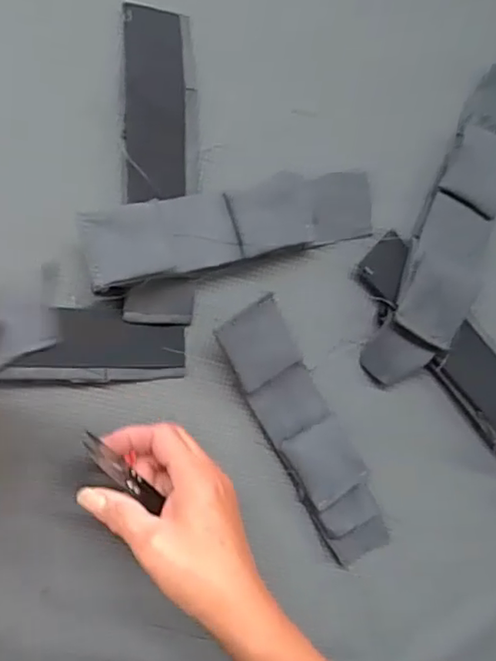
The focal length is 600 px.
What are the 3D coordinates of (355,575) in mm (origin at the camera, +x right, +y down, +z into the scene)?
(75, 172, 409)

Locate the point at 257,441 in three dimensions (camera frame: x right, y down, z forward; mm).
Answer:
(6, 79, 415)

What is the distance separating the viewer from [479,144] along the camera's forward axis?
44.2cm

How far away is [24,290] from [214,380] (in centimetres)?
14.2

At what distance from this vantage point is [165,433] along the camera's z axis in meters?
0.328

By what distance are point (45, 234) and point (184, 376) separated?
0.442 ft

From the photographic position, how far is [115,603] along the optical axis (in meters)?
0.394

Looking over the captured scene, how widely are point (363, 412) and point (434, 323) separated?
0.096 m

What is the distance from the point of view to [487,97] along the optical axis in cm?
46.7

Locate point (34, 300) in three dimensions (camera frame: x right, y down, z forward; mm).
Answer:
(-144, -19, 403)

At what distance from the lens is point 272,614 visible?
0.996 ft

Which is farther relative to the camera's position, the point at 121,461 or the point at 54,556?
the point at 54,556

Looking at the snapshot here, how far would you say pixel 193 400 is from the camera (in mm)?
414

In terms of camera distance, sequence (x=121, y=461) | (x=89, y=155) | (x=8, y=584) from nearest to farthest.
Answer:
(x=121, y=461) < (x=8, y=584) < (x=89, y=155)

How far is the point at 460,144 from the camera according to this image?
1.441 ft

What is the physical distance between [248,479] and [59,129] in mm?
275

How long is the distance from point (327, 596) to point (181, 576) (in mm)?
171

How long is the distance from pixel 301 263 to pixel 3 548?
28.2 cm

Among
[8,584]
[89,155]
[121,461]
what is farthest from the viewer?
[89,155]

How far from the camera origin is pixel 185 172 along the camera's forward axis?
40.4 cm

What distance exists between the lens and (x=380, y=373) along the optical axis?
424mm

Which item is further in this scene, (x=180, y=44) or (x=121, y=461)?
(x=180, y=44)

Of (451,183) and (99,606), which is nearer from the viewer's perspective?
(99,606)
